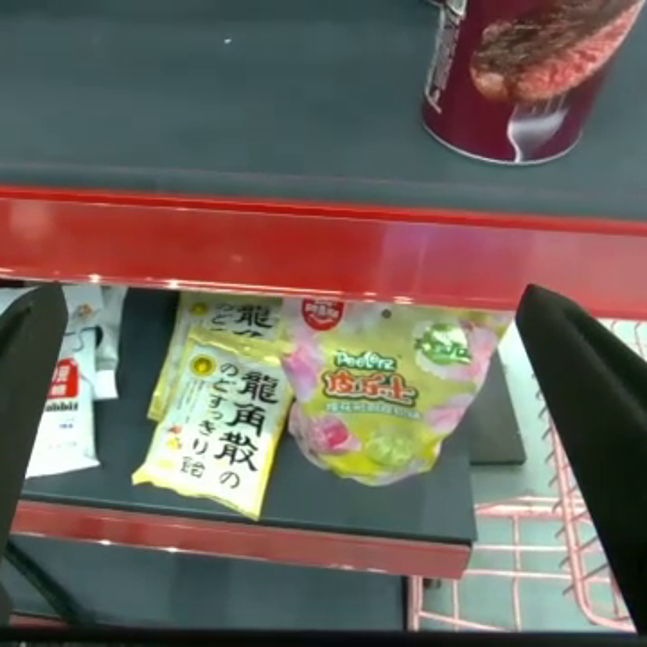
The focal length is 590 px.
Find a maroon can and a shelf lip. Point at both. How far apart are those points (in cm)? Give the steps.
Maroon can: pixel (525, 72), depth: about 20.8 cm
Shelf lip: pixel (209, 234), depth: about 24.2 cm
Offset in the image plane: about 12.4 cm
Depth offset = 24.2 - 20.8 = 3.4 cm
Straight-line distance = sqrt(offset in the image plane^2 + depth offset^2) = sqrt(12.4^2 + 3.4^2) = 12.9 cm
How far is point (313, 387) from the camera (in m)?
0.530
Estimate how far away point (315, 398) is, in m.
0.536
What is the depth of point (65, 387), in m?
0.630
